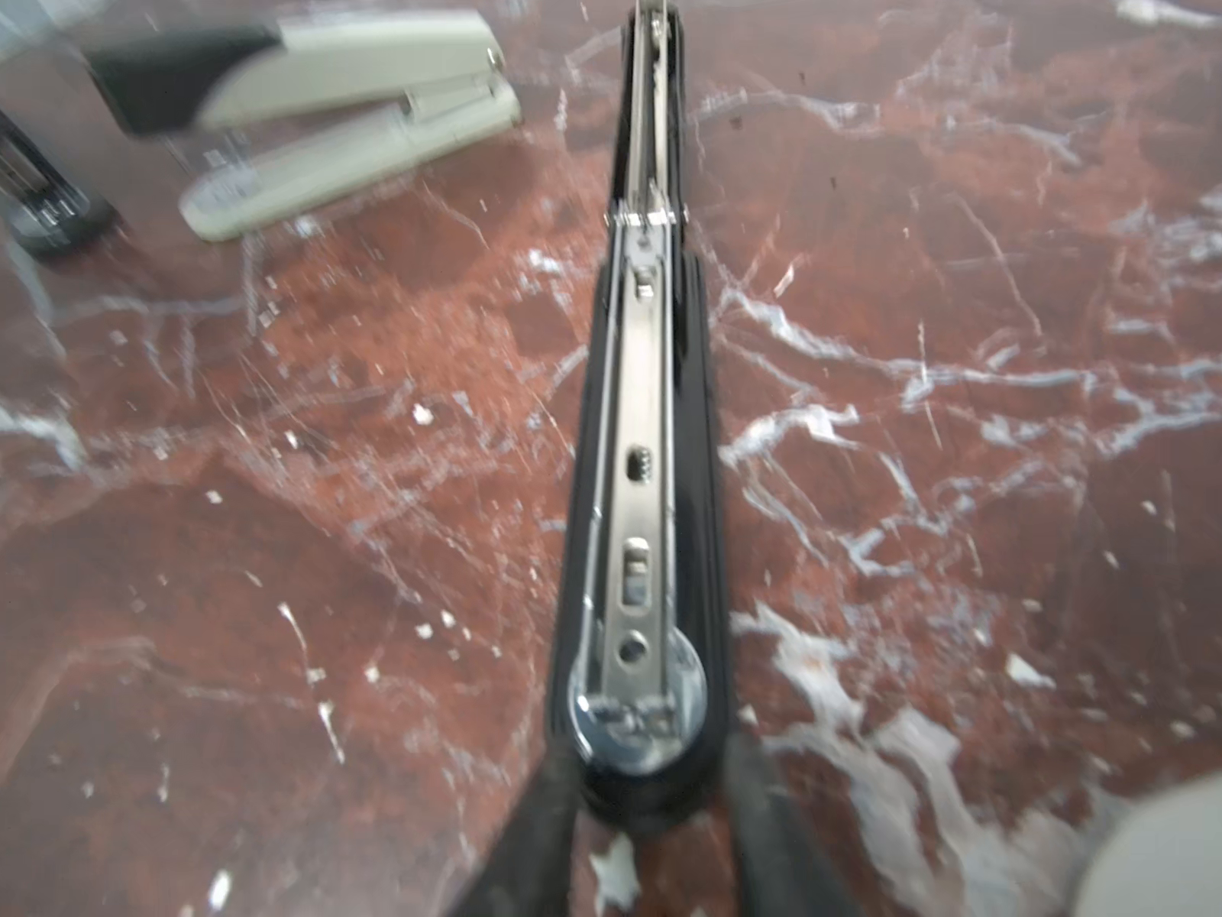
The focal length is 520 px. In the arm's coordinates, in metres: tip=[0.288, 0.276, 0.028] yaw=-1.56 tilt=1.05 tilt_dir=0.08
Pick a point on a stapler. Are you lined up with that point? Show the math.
Stapler: at (220, 78)
Where the gripper would land if it went straight down: (643, 759)
Gap right in the picture ≈ -0.152 m
Gap up in the picture ≈ 0.208 m
Picture right, in the arm's axes = (cos(yaw), sin(yaw)) = (cos(-1.56), sin(-1.56)) = (0.011, -1.000)
Picture up, in the arm's axes = (-sin(yaw), cos(yaw)) = (1.000, 0.011)
Move = gap right × picture right + gap up × picture up = -0.152 × (0.011, -1.000) + 0.208 × (1.000, 0.011) = (0.206, 0.154) m
Goal = tip + move = (0.288, 0.276) + (0.206, 0.154) = (0.494, 0.430) m
Length of the move = √(0.206² + 0.154²) = 0.257 m
Lined up (within 0.02 m)? 0.257 ≥ 0.02, so no
